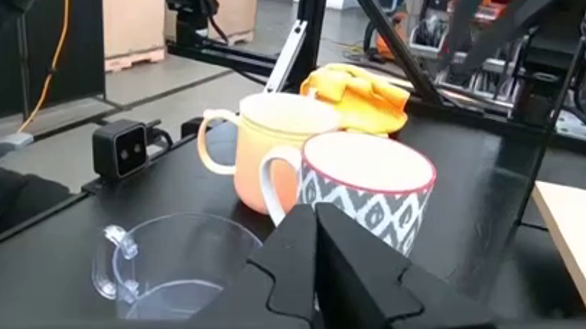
> What forward distance along the tool axis separates the fingertips from the white patterned cup? Roughly is fine.
157 millimeters
> Lateral shift needed to align the end effector with the white patterned cup? Roughly is fine.
Right: 48 millimeters
